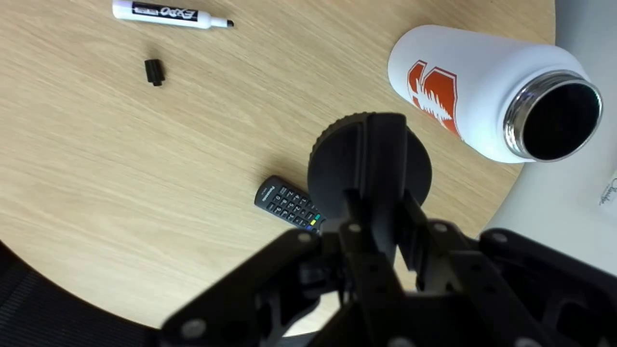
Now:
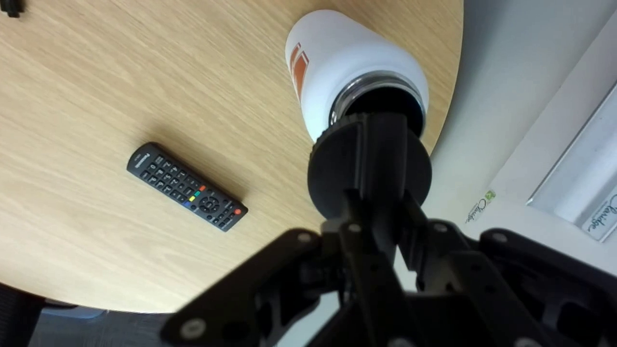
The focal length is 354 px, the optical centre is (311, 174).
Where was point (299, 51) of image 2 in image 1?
[428, 68]
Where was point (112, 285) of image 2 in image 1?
hidden
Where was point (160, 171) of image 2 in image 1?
[284, 201]
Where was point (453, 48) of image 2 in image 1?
[547, 37]
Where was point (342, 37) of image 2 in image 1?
[491, 47]
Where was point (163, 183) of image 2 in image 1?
[287, 212]
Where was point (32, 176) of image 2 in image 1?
[170, 223]
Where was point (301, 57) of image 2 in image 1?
[434, 73]
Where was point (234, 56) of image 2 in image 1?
[341, 84]
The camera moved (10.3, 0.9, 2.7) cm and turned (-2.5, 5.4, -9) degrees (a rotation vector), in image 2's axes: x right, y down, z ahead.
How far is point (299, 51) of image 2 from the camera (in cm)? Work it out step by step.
Match in image 1: (428, 68)
Lens distortion: small
Corrected for the turn = (428, 68) rotated by (2.5, -5.4, 9) degrees = (409, 71)
Shift in x = 409 - 299 = 110 px
Pixels from centre = 409 - 311 = 98 px
Depth = (focal length * move right - pixels from centre * move ahead) / shift = (354 * 10.3 - 98 * 2.7) / 110 = (3646.2 - 264.6) / 110 = 3381.6 / 110 = 30.7 cm
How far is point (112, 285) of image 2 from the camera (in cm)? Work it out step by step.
Match in image 1: hidden, so can't triangulate
Estimated depth ~ 54.5 cm
